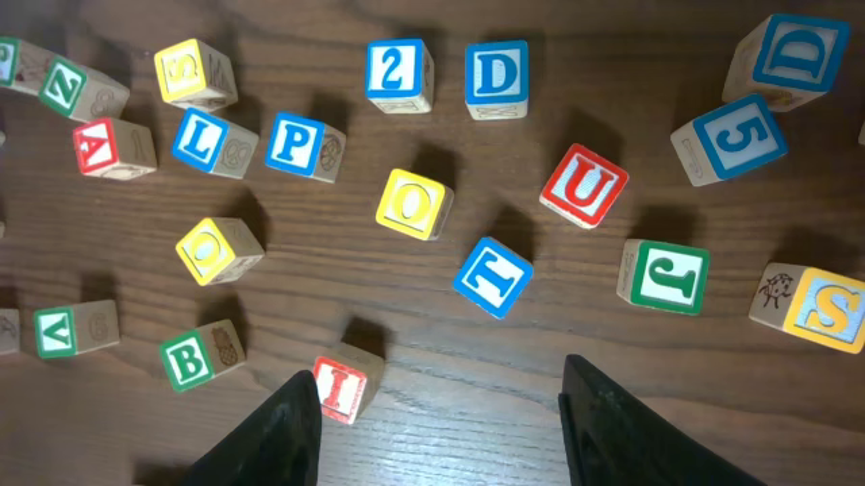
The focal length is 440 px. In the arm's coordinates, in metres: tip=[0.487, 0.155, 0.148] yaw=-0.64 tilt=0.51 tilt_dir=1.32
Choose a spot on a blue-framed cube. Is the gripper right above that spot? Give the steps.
Blue-framed cube: at (496, 272)
Spot straight below the gripper: (486, 315)
Error right in the image ≈ 0.007 m
Error up in the image ≈ 0.025 m
Image right, in the arm's axes = (cos(yaw), sin(yaw)) = (cos(-0.64), sin(-0.64)) = (0.802, -0.597)
Image up, in the arm's axes = (-sin(yaw), cos(yaw)) = (0.597, 0.802)
Move = error right × image right + error up × image up = 0.007 × (0.802, -0.597) + 0.025 × (0.597, 0.802) = (0.021, 0.016) m
Goal = tip + move = (0.487, 0.155) + (0.021, 0.016) = (0.508, 0.171) m
Distance to move = √(0.021² + 0.016²) = 0.026 m
Lined up (within 0.02 m)? 0.026 ≥ 0.02, so no
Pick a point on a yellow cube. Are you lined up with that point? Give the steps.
Yellow cube: at (419, 197)
Spot straight below the gripper: (486, 315)
Error right in the image ≈ -0.031 m
Error up in the image ≈ 0.062 m
Image right, in the arm's axes = (cos(yaw), sin(yaw)) = (cos(-0.64), sin(-0.64)) = (0.802, -0.597)
Image up, in the arm's axes = (-sin(yaw), cos(yaw)) = (0.597, 0.802)
Move = error right × image right + error up × image up = -0.031 × (0.802, -0.597) + 0.062 × (0.597, 0.802) = (0.012, 0.068) m
Goal = tip + move = (0.487, 0.155) + (0.012, 0.068) = (0.499, 0.223) m
Distance to move = √(0.012² + 0.068²) = 0.069 m
Lined up (within 0.02 m)? 0.069 ≥ 0.02, so no
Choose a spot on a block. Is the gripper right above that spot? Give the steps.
Block: at (785, 65)
Spot straight below the gripper: (486, 315)
Error right in the image ≈ 0.131 m
Error up in the image ≈ 0.115 m
Image right, in the arm's axes = (cos(yaw), sin(yaw)) = (cos(-0.64), sin(-0.64)) = (0.802, -0.597)
Image up, in the arm's axes = (-sin(yaw), cos(yaw)) = (0.597, 0.802)
Move = error right × image right + error up × image up = 0.131 × (0.802, -0.597) + 0.115 × (0.597, 0.802) = (0.174, 0.014) m
Goal = tip + move = (0.487, 0.155) + (0.174, 0.014) = (0.661, 0.169) m
Distance to move = √(0.174² + 0.014²) = 0.175 m
Lined up (within 0.02 m)? 0.175 ≥ 0.02, so no
